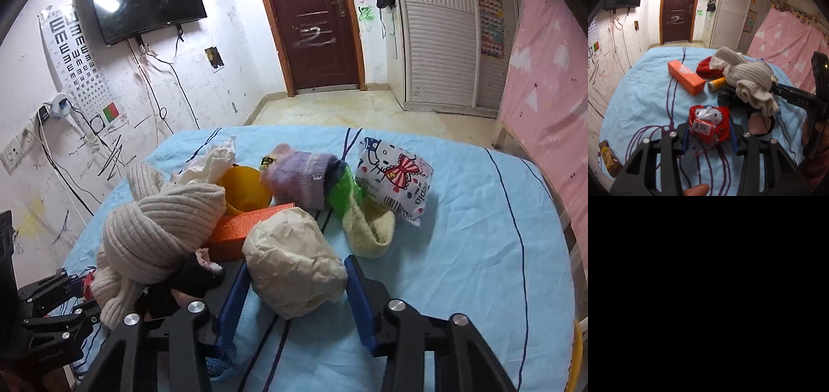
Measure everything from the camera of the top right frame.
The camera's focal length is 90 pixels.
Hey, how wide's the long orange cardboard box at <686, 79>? Close to 1.2 inches.
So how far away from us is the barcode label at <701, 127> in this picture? 3.8 inches.
